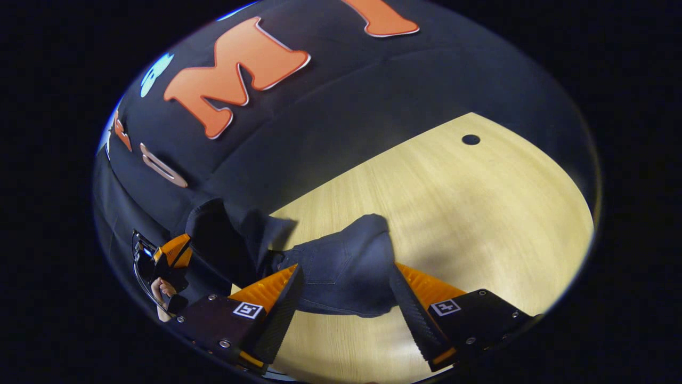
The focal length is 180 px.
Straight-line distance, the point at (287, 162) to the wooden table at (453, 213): 17.7 inches.
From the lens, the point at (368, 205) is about 16.1 inches away.
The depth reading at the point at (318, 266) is 12.2 inches.
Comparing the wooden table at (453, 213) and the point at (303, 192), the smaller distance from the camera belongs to the wooden table at (453, 213).
